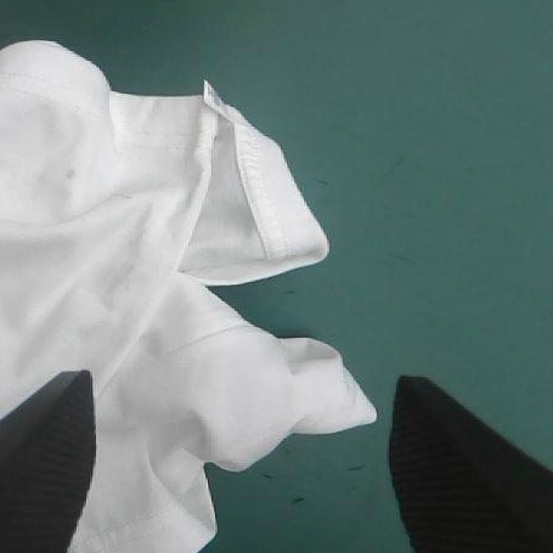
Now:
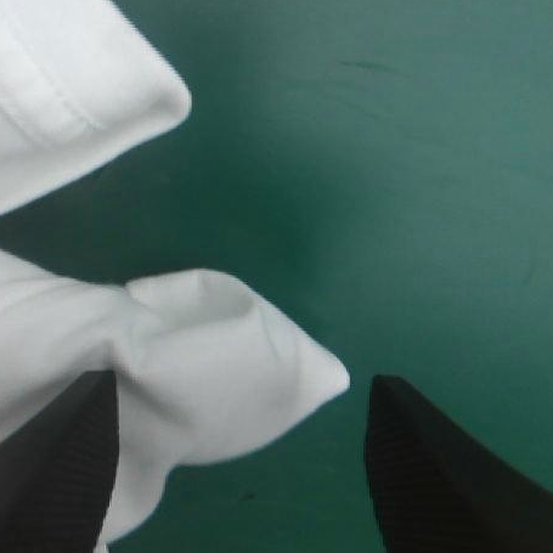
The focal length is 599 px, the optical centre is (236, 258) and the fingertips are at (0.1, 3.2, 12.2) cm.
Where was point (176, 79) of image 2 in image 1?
[326, 242]
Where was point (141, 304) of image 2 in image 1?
[283, 346]
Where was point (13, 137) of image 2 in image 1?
[259, 251]
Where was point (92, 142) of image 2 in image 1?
[282, 261]
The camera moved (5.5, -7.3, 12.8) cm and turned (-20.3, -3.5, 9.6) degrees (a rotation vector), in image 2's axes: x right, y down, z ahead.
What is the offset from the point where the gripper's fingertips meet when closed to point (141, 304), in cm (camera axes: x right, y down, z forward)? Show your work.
Match in image 1: (283, 346)
Lens distortion: small
Corrected for the turn = (283, 346) rotated by (20.3, 3.5, -9.6) degrees = (317, 120)
Disparity in y = 120 - 304 = -184 px
Pixels from centre = 120 - 258 = -138 px
Depth = (focal length · move down - pixels from centre · move ahead) / disparity = (599 · (-7.3) - (-138) · 12.8) / (-184) = (-4372.7 - (-1766.4)) / (-184) = -2606.3 / (-184) = 14.2 cm
Right of the camera = (x - centre x) · depth / focal length = (141 - 236) · 14.2 / 599 = -2.3 cm
Down from the camera = (y - centre y) · depth / focal length = (304 - 258) · 14.2 / 599 = 1.1 cm
Offset = (right, down, depth) - fingertips = (-2.3, 1.1, 14.2) - (0.1, 3.2, 12.2) = (-2.4, -2.1, 2.0) cm
Between the fingers? no
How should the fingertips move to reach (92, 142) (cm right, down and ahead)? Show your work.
Match in image 1: (282, 261)
Lens distortion: small
Corrected for the turn = (282, 261) rotated by (20.3, 3.5, -9.6) degrees = (305, 28)
Disparity in x = 305 - 92 = 213 px
Pixels from centre = 305 - 236 = 69 px
Depth = (focal length · move right - pixels from centre · move ahead) / disparity = (599 · 5.5 - 69 · 12.8) / 213 = (3294.5 - 883.2) / 213 = 2411.3 / 213 = 11.3 cm
Right of the camera = (x - centre x) · depth / focal length = (92 - 236) · 11.3 / 599 = -2.7 cm
Down from the camera = (y - centre y) · depth / focal length = (142 - 258) · 11.3 / 599 = -2.2 cm
Offset = (right, down, depth) - fingertips = (-2.7, -2.2, 11.3) - (0.1, 3.2, 12.2) = (-2.8, -5.4, -0.9) cm
Between the fingers? no
